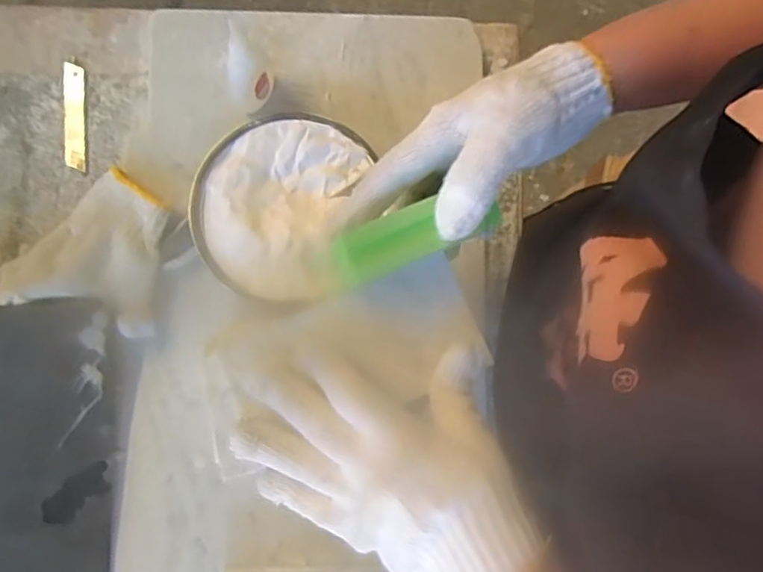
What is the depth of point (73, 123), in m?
0.50
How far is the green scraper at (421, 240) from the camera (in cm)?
32.3
